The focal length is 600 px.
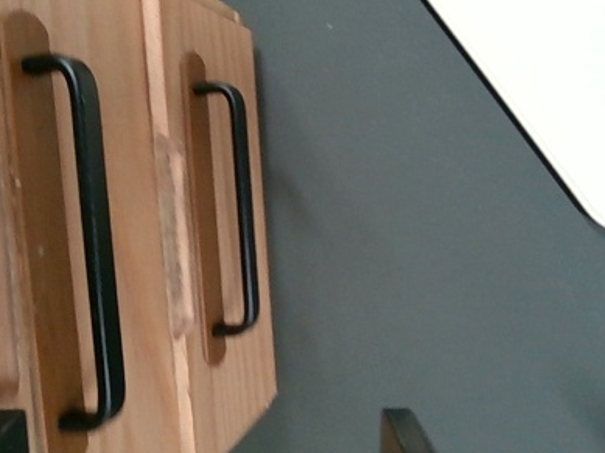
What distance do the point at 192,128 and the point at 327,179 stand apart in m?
0.15

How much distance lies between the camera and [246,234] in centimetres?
38.8

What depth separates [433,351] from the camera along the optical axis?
494mm

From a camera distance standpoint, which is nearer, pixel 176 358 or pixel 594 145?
pixel 176 358

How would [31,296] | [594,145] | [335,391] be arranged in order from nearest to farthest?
[31,296] < [594,145] < [335,391]

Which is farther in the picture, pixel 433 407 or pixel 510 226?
pixel 433 407

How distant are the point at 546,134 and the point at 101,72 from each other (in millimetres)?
313

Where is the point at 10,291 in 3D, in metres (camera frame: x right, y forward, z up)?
(-0.123, 0.240, -0.028)

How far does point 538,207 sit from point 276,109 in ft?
0.72

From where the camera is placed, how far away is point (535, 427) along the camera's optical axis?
1.566 feet

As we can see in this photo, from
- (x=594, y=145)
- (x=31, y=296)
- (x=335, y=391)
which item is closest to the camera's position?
(x=31, y=296)

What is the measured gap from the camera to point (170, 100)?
36.1 centimetres

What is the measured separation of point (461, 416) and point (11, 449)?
42.4 cm

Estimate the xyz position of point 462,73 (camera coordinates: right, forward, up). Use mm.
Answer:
(119, 464, 115)

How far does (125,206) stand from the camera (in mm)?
329

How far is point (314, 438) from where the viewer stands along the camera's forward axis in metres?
0.53

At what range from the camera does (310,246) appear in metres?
0.52

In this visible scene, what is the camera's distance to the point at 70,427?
25.9 centimetres

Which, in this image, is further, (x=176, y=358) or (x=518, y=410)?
(x=518, y=410)

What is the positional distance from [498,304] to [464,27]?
0.688ft

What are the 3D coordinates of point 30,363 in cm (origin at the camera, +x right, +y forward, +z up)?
(-11.7, 24.8, -5.9)

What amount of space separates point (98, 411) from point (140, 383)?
0.08 meters

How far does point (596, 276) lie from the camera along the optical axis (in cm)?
45.4
